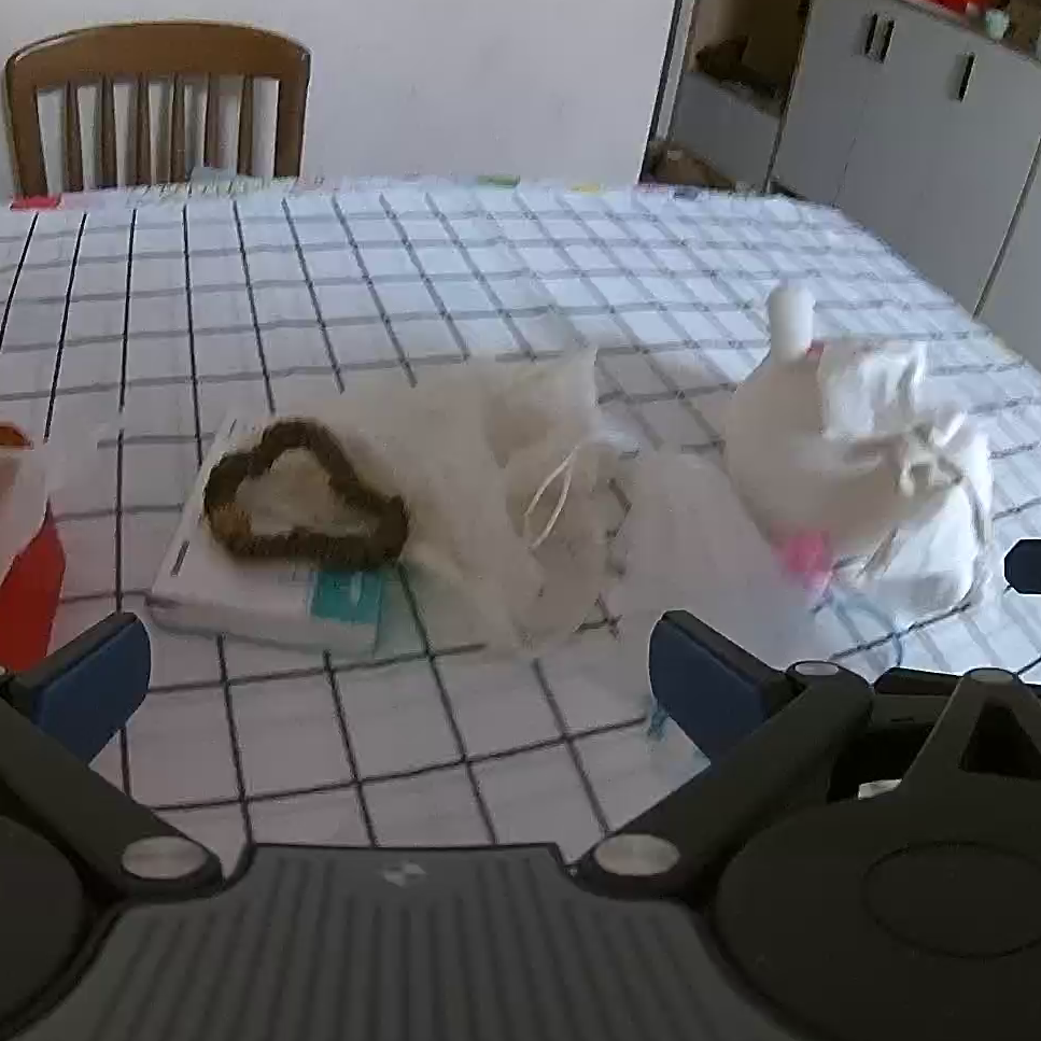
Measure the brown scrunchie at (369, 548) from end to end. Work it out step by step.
Real size ≈ 7.8 cm
Opposite edges: (207, 482), (404, 504)
Size in pixels = √((404 − 207)² + (504 − 482)²) = 198 px
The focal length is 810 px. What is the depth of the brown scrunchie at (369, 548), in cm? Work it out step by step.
Distance from the camera = focal length × real size / size in pixels = 810 × 7.8 / 198 = 31.9 cm
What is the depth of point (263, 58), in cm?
105.2
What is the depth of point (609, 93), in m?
1.424
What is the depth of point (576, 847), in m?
0.242
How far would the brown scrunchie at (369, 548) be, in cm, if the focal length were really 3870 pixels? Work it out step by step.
Distance from the camera = focal length × real size / size in pixels = 3870 × 7.8 / 198 = 152.5 cm
